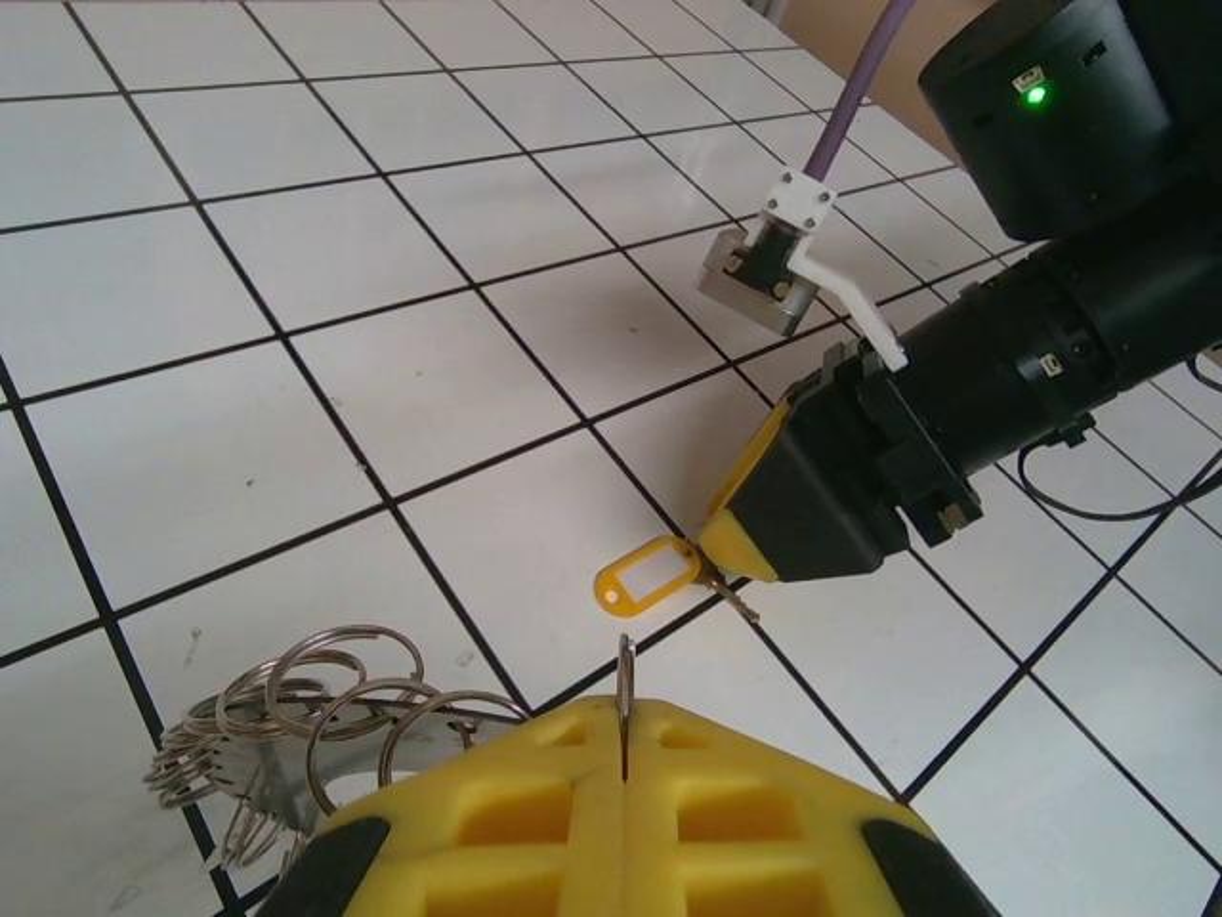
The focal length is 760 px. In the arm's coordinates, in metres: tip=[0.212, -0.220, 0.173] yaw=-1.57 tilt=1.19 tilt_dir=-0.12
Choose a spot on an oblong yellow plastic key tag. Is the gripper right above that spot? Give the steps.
Oblong yellow plastic key tag: pixel (663, 558)
Where the gripper would land: below the picture
Error right in the picture ≈ 0.068 m
Error up in the picture ≈ 0.140 m
Picture right, in the arm's axes = (cos(yaw), sin(yaw)) = (cos(-1.57), sin(-1.57)) = (0.001, -1.000)
Picture up, in the arm's axes = (-sin(yaw), cos(yaw)) = (1.000, 0.001)
Move = error right * picture right + error up * picture up = 0.068 * (0.001, -1.000) + 0.140 * (1.000, 0.001) = (0.140, -0.068) m
Goal = tip + move = (0.212, -0.220) + (0.140, -0.068) = (0.352, -0.288) m
Length of the move = sqrt(0.140^2 + (-0.068)^2) = 0.156 m
Lined up (within 0.02 m)? 0.156 >= 0.02, so no
